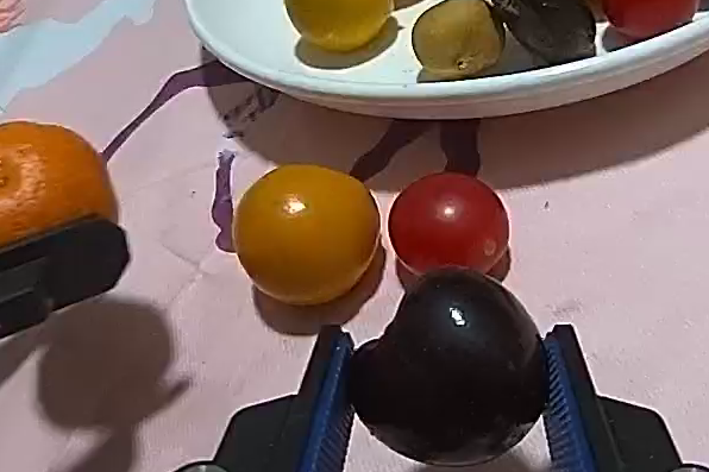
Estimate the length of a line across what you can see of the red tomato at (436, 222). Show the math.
Physical size ≈ 3.0 cm
Endpoints: (387, 222), (507, 222)
Size in the image = 507 - 387 = 120 px
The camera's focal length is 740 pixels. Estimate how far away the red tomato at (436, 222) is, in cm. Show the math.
Depth = focal length * physical size / size in the image = 740 * 3.0 / 120 = 18.5 cm
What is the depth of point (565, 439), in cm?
9.8
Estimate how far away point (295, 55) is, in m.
0.26
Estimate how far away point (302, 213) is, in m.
0.18
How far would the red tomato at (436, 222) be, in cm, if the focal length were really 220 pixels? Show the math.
Depth = focal length * physical size / size in the image = 220 * 3.0 / 120 = 5.5 cm
